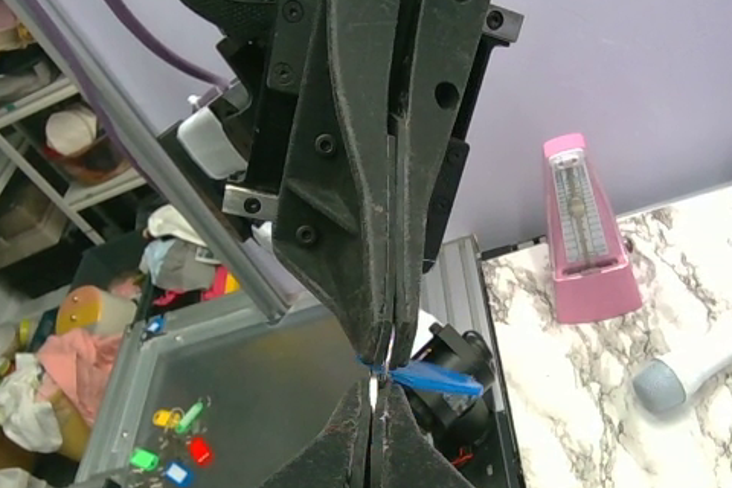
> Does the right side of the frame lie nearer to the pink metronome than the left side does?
Yes
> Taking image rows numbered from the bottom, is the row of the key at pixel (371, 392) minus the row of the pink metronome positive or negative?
Negative
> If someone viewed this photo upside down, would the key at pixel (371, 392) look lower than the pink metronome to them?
No
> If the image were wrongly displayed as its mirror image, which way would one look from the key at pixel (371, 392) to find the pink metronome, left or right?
Left
